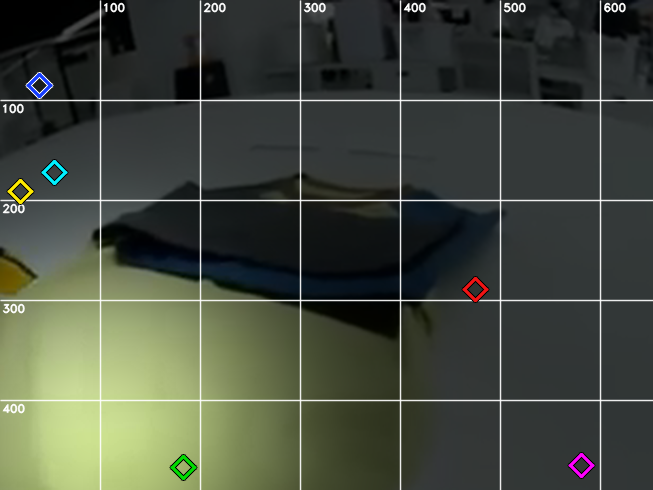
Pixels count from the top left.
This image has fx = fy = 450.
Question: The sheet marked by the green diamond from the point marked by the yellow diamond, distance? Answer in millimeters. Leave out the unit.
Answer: 774

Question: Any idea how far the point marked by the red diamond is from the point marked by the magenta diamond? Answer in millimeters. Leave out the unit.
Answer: 127

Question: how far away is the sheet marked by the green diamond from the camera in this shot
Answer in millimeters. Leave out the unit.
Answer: 154

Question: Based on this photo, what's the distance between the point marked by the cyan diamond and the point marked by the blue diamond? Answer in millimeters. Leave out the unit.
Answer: 5011

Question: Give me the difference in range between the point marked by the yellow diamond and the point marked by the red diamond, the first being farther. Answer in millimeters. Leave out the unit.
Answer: 448

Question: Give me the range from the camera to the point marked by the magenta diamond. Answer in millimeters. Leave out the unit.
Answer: 139

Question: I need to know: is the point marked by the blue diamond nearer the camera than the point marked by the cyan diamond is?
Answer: No.

